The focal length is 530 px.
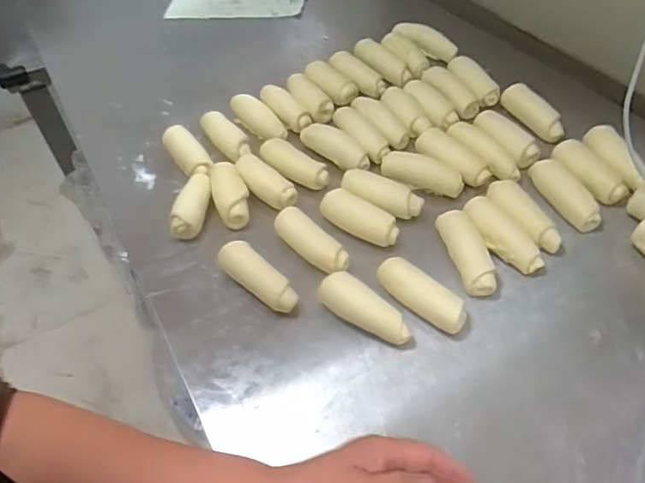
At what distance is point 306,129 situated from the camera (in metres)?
0.68

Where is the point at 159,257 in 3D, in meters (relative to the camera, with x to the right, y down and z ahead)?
(-0.178, 0.017, 0.574)

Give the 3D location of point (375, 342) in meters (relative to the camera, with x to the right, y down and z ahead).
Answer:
(0.049, 0.094, 0.494)

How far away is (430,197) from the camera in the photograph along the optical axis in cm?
63.0

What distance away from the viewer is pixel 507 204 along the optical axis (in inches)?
22.66

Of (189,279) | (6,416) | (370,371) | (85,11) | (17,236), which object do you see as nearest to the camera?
(6,416)

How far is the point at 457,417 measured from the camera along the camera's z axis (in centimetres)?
44.4

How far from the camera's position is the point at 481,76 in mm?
734

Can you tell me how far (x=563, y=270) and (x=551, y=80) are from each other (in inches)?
15.29

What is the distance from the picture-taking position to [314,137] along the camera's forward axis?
0.68 metres

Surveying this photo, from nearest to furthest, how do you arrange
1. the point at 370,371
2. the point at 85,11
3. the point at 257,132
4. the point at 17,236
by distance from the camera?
the point at 370,371 → the point at 257,132 → the point at 85,11 → the point at 17,236

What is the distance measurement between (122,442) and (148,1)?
3.089ft

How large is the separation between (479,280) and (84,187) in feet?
2.94

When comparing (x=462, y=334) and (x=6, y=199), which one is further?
(x=6, y=199)

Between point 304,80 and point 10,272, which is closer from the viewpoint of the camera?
point 304,80

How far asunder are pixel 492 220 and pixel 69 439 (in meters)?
0.44

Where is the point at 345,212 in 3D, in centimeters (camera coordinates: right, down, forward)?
(2.5, -3.2, 58.2)

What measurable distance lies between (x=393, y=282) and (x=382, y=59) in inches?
16.10

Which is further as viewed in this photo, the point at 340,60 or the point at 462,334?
the point at 340,60

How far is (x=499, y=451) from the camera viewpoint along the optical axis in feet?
1.39

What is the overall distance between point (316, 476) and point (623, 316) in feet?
1.12

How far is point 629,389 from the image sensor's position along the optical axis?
1.465 feet

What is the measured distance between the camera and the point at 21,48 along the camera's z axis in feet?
3.50
